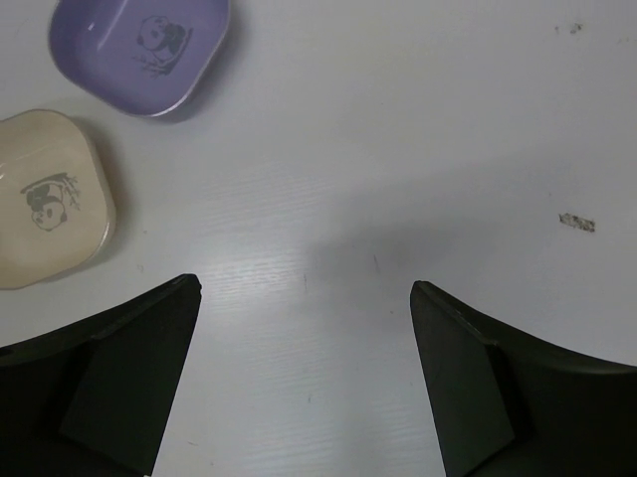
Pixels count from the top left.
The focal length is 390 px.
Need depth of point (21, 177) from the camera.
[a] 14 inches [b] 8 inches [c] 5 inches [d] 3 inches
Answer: a
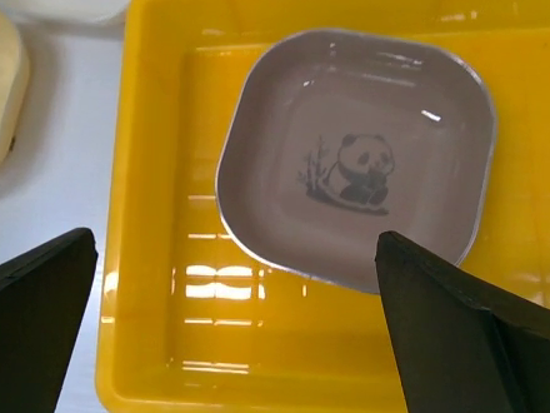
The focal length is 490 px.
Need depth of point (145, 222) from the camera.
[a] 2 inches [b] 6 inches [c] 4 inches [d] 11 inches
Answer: d
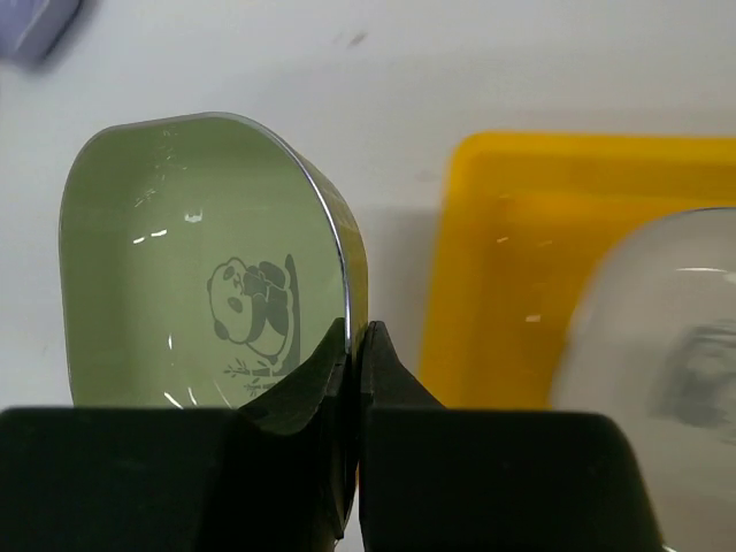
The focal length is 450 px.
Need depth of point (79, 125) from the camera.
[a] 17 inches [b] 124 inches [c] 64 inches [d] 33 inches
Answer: a
